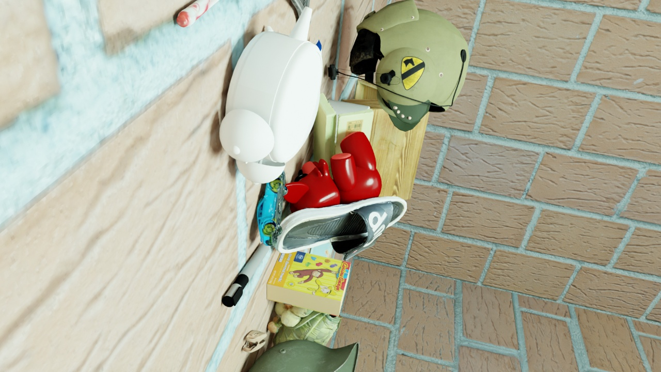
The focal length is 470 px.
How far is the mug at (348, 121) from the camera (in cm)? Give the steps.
Edges: (328, 100), (369, 137)
Real span across the line of sight ≈ 11.9 cm
Apparent span = √((369 − 328)² + (137 − 100)²) = 55 px
Depth = focal length × real span / apparent span = 470 × 11.9 / 55 = 101.7 cm
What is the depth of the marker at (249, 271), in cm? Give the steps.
Edges: (266, 245), (225, 306)
Real span across the line of sight ≈ 9.6 cm
Apparent span = √((266 − 225)² + (306 − 245)²) = 73 px
Depth = focal length × real span / apparent span = 470 × 9.6 / 73 = 61.8 cm
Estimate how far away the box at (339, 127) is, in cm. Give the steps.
Edges: (343, 101), (329, 165)
Real span across the line of sight ≈ 12.6 cm
Apparent span = √((343 − 329)² + (165 − 101)²) = 66 px
Depth = focal length × real span / apparent span = 470 × 12.6 / 66 = 89.7 cm
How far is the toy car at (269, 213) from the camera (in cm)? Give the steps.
Edges: (282, 172), (271, 246)
Real span across the line of sight ≈ 10.1 cm
Apparent span = √((282 − 271)² + (246 − 172)²) = 75 px
Depth = focal length × real span / apparent span = 470 × 10.1 / 75 = 63.3 cm
